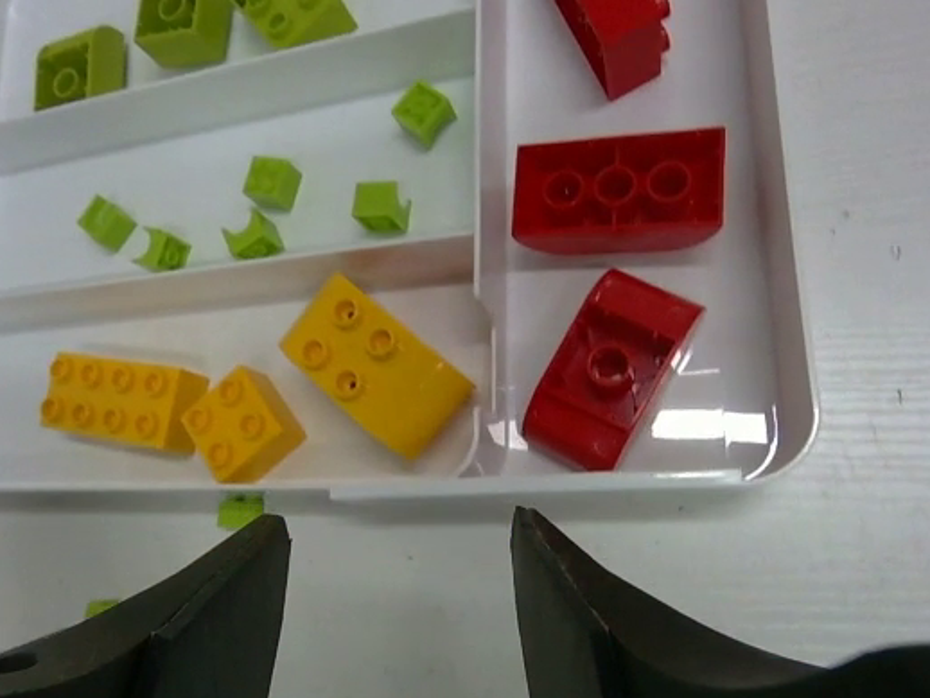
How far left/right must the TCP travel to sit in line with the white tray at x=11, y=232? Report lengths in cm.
left 19.0
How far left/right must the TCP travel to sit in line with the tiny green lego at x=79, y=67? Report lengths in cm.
left 14.7
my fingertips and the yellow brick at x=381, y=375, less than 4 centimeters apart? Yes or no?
no
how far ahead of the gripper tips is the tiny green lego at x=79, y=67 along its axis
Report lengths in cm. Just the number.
24.6
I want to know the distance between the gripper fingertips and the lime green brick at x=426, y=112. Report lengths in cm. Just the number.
17.3
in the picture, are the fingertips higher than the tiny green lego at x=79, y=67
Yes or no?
no
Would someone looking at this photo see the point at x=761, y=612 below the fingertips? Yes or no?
yes
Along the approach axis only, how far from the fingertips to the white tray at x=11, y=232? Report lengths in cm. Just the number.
20.9
